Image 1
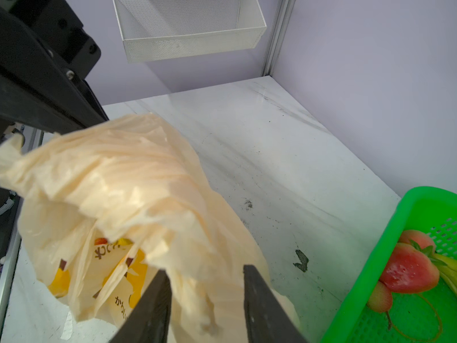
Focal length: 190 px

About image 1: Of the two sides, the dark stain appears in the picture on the right.
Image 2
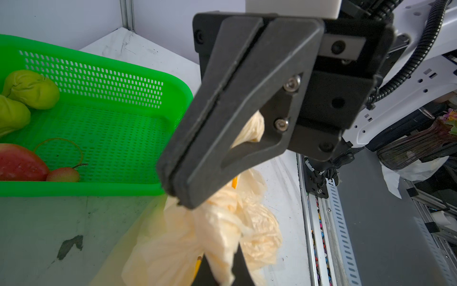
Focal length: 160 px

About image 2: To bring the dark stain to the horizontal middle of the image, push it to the right.
